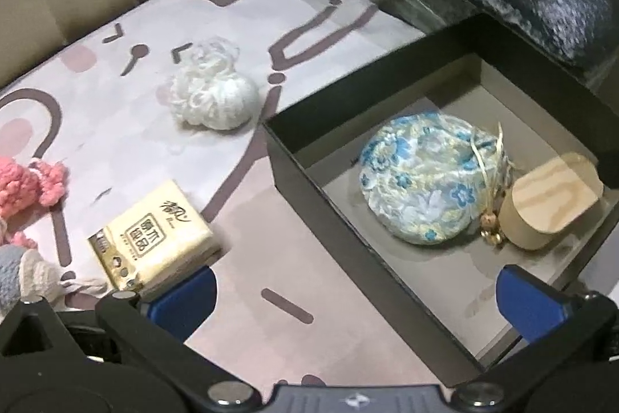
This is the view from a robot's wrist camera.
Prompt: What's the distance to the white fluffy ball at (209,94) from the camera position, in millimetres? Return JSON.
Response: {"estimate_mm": 290}

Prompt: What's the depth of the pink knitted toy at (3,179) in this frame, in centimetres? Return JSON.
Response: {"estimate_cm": 23.4}

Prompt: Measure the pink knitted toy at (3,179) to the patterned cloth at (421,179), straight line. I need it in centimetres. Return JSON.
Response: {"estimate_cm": 30.1}

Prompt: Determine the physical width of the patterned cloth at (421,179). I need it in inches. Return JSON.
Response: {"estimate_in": 3.5}

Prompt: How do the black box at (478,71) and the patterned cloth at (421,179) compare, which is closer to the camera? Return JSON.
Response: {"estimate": "patterned cloth"}

